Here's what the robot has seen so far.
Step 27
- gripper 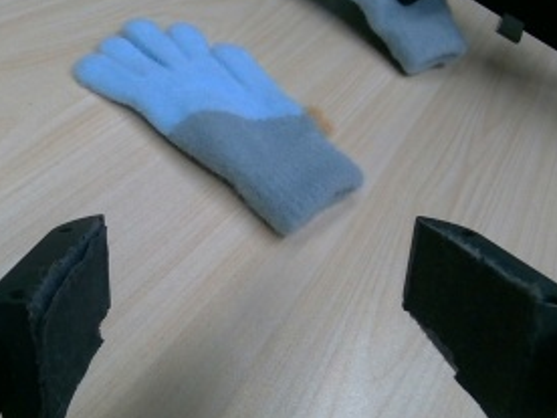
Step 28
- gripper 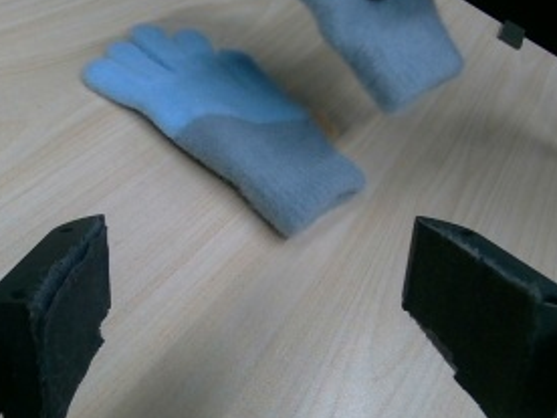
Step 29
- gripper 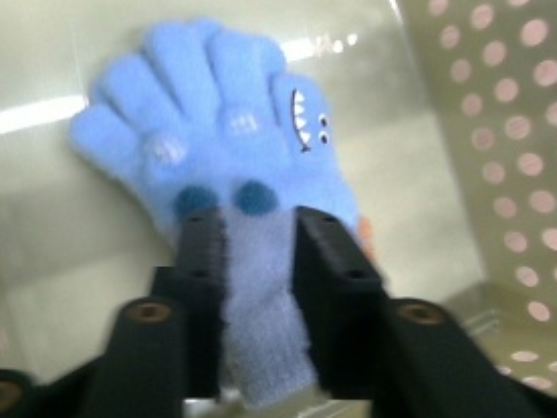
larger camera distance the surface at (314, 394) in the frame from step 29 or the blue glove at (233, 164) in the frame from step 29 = surface at (314, 394) in the frame from step 29
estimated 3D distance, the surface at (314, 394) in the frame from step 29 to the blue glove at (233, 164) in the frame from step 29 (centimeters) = 9.9
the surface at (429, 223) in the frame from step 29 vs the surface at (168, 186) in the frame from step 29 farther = surface at (429, 223) in the frame from step 29
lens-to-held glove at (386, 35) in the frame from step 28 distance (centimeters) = 17.8
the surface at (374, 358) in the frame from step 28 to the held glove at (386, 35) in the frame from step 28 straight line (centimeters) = 12.3
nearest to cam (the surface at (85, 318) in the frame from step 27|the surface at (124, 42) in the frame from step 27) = surface at (85, 318) in the frame from step 27
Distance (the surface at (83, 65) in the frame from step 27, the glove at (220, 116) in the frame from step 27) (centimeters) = 6.7
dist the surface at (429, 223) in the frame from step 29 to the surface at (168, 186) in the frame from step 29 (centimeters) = 12.4
